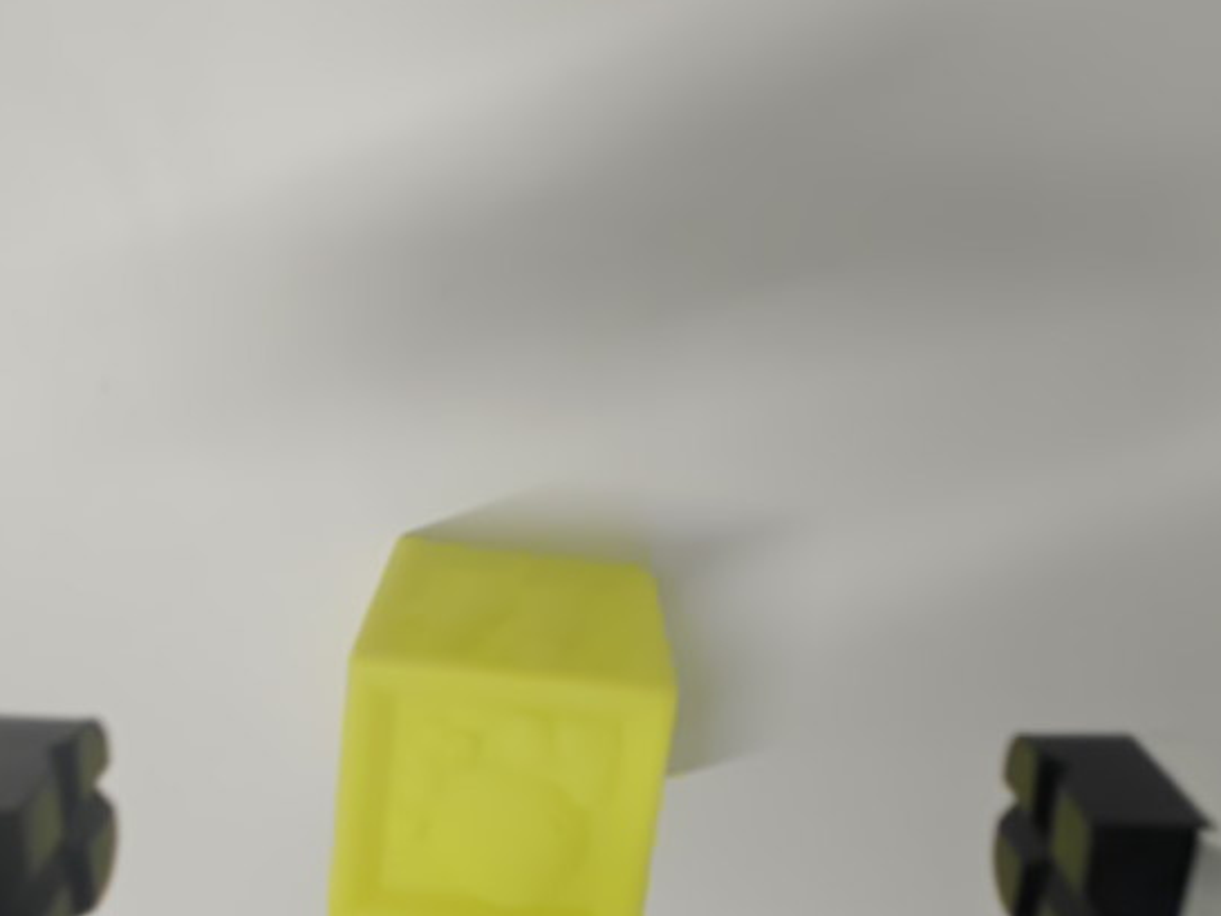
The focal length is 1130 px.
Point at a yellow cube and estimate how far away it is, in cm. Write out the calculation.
Location: (511, 675)
Opposite edges: (346, 729), (664, 771)
Span in pixels = √((664 - 346)² + (771 - 729)²) = 321 px
Physical span ≈ 5.4 cm
Distance = focal length × physical span / span in pixels = 1130 × 5.4 / 321 = 19.0 cm
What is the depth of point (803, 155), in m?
0.213
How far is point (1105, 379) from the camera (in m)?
0.225
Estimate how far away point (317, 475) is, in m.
0.232
